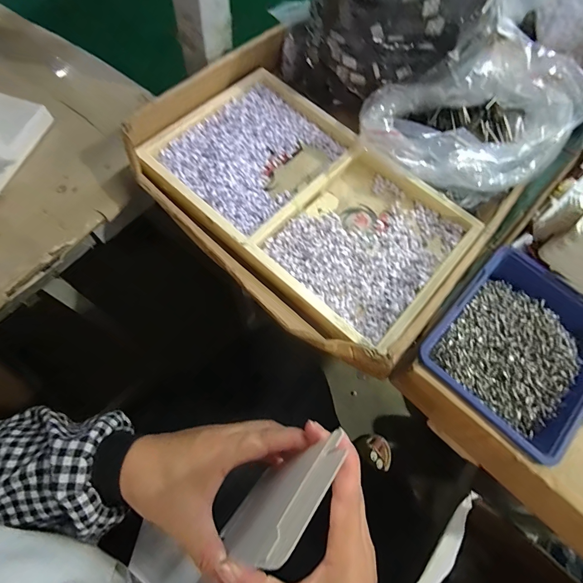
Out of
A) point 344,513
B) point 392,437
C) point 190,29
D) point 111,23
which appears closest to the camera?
point 344,513

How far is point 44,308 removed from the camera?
20.79 inches

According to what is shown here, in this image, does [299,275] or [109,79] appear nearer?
[299,275]

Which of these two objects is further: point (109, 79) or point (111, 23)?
point (111, 23)

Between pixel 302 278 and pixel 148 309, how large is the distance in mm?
433

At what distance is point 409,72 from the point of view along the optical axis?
37.0cm

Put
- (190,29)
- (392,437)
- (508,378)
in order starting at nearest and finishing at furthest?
(508,378) → (190,29) → (392,437)

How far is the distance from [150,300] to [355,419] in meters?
0.696

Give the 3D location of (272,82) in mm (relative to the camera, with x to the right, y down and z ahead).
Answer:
(-23, -257, 423)

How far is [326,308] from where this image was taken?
12.56 inches

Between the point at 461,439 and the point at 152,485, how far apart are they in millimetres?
247

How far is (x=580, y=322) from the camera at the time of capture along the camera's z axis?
0.297m

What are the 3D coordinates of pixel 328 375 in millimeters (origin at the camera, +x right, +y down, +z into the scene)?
(117, 262, 1076)

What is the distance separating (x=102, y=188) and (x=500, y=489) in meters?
0.977

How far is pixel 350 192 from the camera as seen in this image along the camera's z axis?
389 mm

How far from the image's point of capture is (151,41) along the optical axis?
2.303ft

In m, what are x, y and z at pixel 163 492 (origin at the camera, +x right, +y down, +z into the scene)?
(-0.087, 0.136, 0.232)

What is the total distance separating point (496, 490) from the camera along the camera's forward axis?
0.794 metres

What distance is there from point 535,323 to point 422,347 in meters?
0.114

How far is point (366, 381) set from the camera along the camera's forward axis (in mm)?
1045

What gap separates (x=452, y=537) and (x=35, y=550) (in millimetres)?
637

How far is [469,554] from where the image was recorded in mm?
768

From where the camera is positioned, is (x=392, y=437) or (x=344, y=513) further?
(x=392, y=437)
